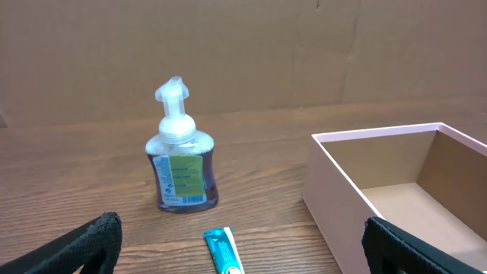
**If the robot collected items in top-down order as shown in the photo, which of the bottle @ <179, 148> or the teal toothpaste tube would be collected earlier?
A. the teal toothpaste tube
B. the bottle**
B.

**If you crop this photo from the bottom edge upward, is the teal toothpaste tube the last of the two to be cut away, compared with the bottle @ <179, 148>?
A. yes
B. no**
B.

